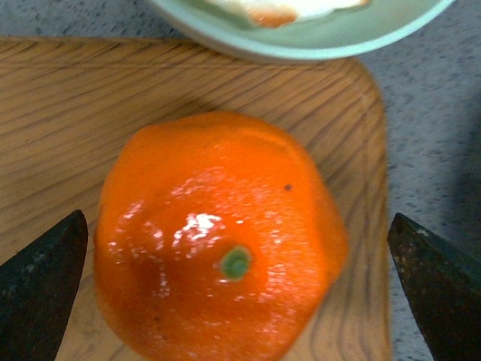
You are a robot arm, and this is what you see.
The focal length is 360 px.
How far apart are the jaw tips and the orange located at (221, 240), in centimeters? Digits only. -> 2.2
